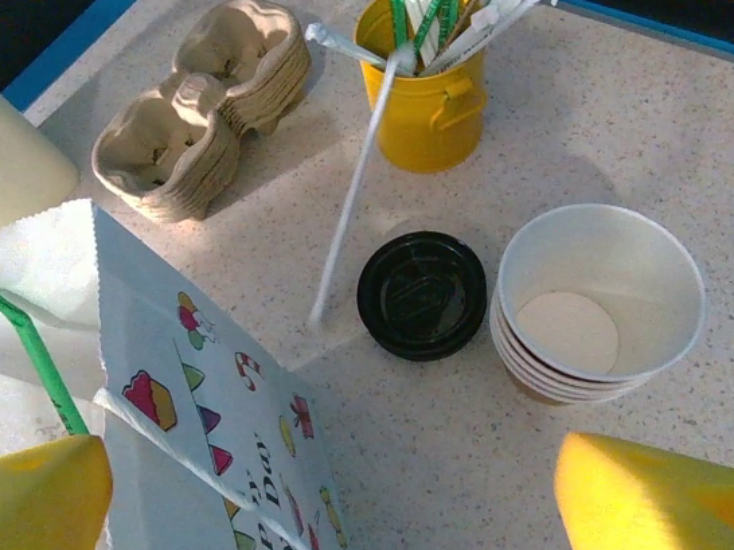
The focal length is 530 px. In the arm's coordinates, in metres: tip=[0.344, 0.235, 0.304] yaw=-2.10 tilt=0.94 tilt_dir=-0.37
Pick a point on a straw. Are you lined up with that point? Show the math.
Straw: pixel (18, 318)
Going straight down, the gripper lands at: (425, 509)
Error right in the image ≈ -0.132 m
Error up in the image ≈ 0.059 m
Image right, in the arm's axes = (cos(yaw), sin(yaw)) = (cos(-2.10), sin(-2.10)) = (-0.505, -0.863)
Image up, in the arm's axes = (-sin(yaw), cos(yaw)) = (0.863, -0.505)
Move = error right × image right + error up × image up = -0.132 × (-0.505, -0.863) + 0.059 × (0.863, -0.505) = (0.118, 0.084) m
New position = tip + move = (0.344, 0.235) + (0.118, 0.084) = (0.462, 0.319) m
Length of the move = √(0.118² + 0.084²) = 0.145 m
Lined up (within 0.02 m)? 0.145 ≥ 0.02, so no
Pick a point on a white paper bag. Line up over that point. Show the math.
White paper bag: pixel (194, 428)
Going straight down, the gripper lands at: (425, 509)
Error right in the image ≈ -0.061 m
Error up in the image ≈ 0.019 m
Image right, in the arm's axes = (cos(yaw), sin(yaw)) = (cos(-2.10), sin(-2.10)) = (-0.505, -0.863)
Image up, in the arm's axes = (-sin(yaw), cos(yaw)) = (0.863, -0.505)
Move = error right × image right + error up × image up = -0.061 × (-0.505, -0.863) + 0.019 × (0.863, -0.505) = (0.047, 0.043) m
New position = tip + move = (0.344, 0.235) + (0.047, 0.043) = (0.391, 0.278) m
Length of the move = √(0.047² + 0.043²) = 0.064 m
Lined up to begin with (within 0.02 m)? 0.064 ≥ 0.02, so no
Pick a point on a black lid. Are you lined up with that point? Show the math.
Black lid: pixel (421, 288)
Going straight down, the gripper lands at: (425, 509)
Error right in the image ≈ 0.012 m
Error up in the image ≈ 0.146 m
Image right, in the arm's axes = (cos(yaw), sin(yaw)) = (cos(-2.10), sin(-2.10)) = (-0.505, -0.863)
Image up, in the arm's axes = (-sin(yaw), cos(yaw)) = (0.863, -0.505)
Move = error right × image right + error up × image up = 0.012 × (-0.505, -0.863) + 0.146 × (0.863, -0.505) = (0.120, -0.084) m
New position = tip + move = (0.344, 0.235) + (0.120, -0.084) = (0.464, 0.151) m
Length of the move = √(0.120² + (-0.084)²) = 0.146 m
Lined up (within 0.02 m)? 0.146 ≥ 0.02, so no
